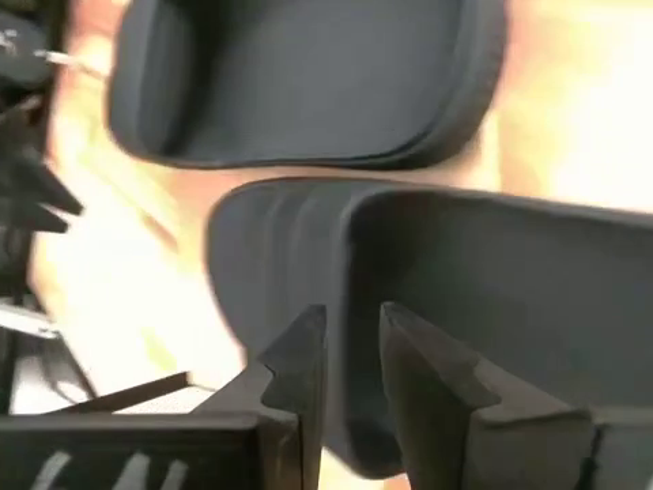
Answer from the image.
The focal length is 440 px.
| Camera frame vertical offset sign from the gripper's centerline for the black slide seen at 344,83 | up |
